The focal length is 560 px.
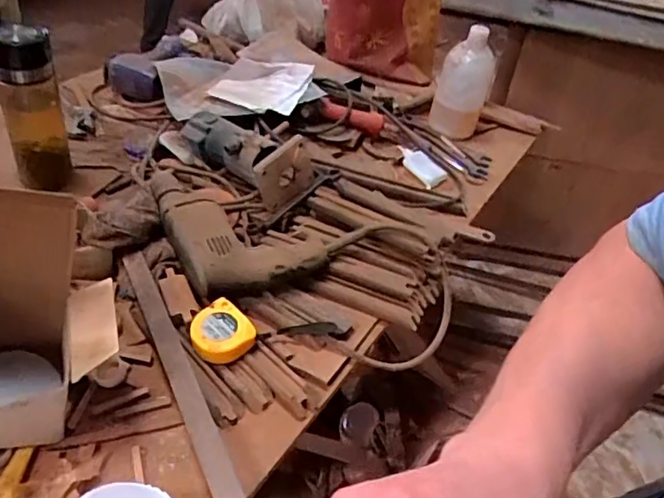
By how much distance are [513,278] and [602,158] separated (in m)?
0.46

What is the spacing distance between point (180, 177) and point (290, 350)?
1.201 feet

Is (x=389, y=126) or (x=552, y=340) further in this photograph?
(x=389, y=126)

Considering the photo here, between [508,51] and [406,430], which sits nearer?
[406,430]

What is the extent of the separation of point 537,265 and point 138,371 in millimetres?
1402

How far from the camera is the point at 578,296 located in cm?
35.1

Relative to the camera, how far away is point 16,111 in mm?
739

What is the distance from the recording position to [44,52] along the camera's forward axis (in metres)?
0.70

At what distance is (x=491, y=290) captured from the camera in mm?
1781

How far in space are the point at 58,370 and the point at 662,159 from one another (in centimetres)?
183.6

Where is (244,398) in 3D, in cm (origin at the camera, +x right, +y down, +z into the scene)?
(-9.6, 16.4, 60.7)

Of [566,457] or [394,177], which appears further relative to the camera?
[394,177]

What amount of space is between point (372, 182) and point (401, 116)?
0.828ft

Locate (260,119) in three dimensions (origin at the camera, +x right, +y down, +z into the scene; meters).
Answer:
(-0.120, -0.213, 0.926)

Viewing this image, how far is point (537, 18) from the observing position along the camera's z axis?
1.56 metres

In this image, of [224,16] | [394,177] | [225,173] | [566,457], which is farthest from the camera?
[224,16]

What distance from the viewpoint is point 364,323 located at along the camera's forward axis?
716 millimetres

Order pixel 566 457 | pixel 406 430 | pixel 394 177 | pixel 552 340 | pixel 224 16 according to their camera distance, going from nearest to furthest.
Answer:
pixel 566 457, pixel 552 340, pixel 394 177, pixel 224 16, pixel 406 430

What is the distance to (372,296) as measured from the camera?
29.10 inches

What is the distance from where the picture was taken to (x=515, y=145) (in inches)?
43.90

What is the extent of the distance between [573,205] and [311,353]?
143.1cm

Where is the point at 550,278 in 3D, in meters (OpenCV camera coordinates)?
(0.698, 0.097, 1.832)

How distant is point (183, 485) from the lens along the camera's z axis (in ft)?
1.77
